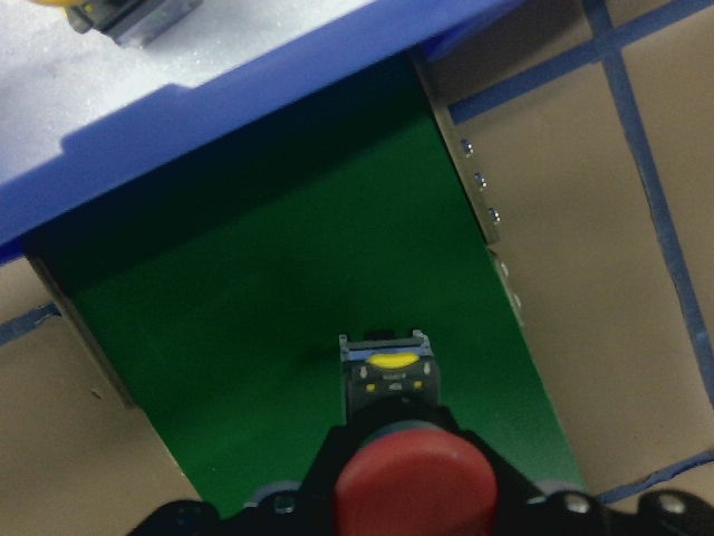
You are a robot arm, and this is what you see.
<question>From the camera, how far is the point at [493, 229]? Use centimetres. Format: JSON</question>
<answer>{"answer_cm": 19.5}</answer>
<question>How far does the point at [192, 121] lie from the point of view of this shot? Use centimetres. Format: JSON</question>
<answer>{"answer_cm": 11.5}</answer>
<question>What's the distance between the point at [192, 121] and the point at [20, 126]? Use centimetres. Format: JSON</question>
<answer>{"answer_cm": 14.4}</answer>
